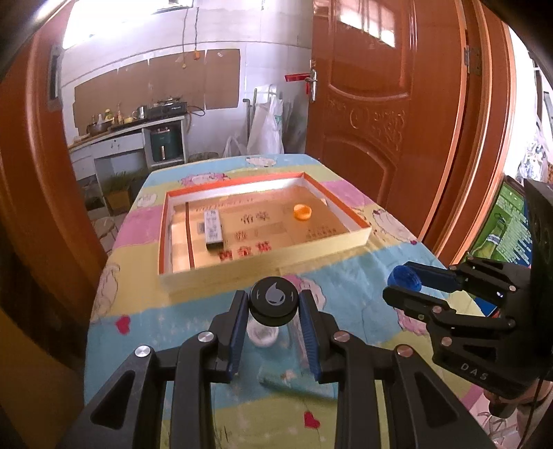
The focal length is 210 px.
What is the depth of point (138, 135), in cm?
121.4
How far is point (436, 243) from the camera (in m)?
0.543
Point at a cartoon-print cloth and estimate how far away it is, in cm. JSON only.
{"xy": [133, 314], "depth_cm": 19.7}
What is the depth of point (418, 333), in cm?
19.0
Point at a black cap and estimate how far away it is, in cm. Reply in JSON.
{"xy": [273, 296], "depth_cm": 11.8}
